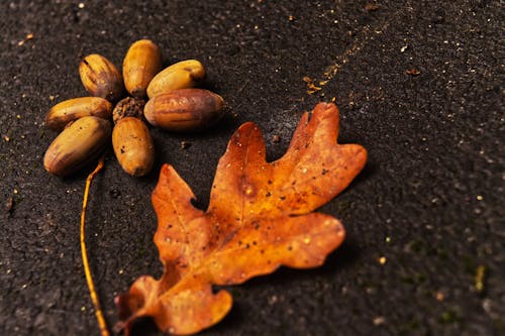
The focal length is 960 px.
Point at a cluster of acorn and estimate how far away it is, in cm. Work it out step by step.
Pixel: (128, 110)
Endpoints: (45, 152), (203, 78)
Apparent size = √((203 - 45)² + (152 - 78)²) = 174 px
Real size ≈ 6.1 cm
Distance from the camera = focal length · real size / apparent size = 960 · 6.1 / 174 = 33.7 cm
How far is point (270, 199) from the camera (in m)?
0.300
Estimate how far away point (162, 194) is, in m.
0.303
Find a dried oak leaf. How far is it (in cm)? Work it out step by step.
Pixel: (243, 222)
Endpoints: (120, 327), (336, 143)
Apparent size = √((336 - 120)² + (327 - 143)²) = 284 px
Real size ≈ 8.7 cm
Distance from the camera = focal length · real size / apparent size = 960 · 8.7 / 284 = 29.4 cm
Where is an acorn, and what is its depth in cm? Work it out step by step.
Pixel: (184, 109)
Endpoints: (143, 112), (223, 106)
Apparent size = √((223 - 143)² + (112 - 106)²) = 80 px
Real size ≈ 2.8 cm
Distance from the camera = focal length · real size / apparent size = 960 · 2.8 / 80 = 33.6 cm
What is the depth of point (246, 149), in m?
0.308
